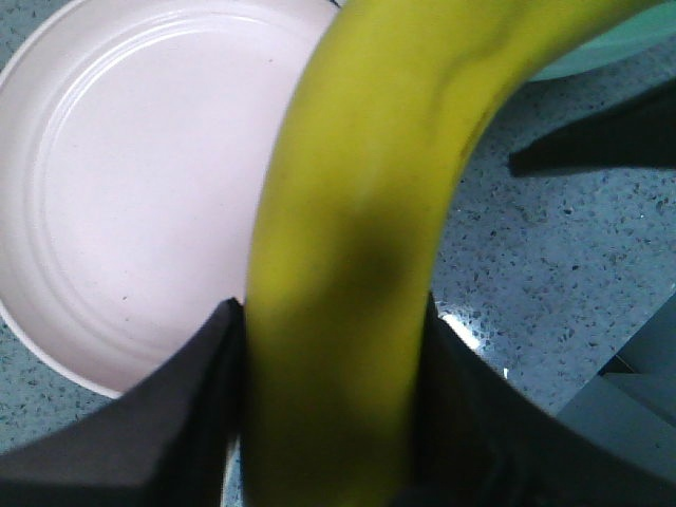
point (x=463, y=278) vs point (x=342, y=251), which is further away
Format: JSON
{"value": "point (x=463, y=278)"}
Point (x=72, y=434) to point (x=534, y=413), how far? (Unit: mm) Format: JSON
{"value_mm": 66}
If you measured from the camera, would point (x=534, y=413) or point (x=35, y=225) be closer? Format: JSON
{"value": "point (x=534, y=413)"}
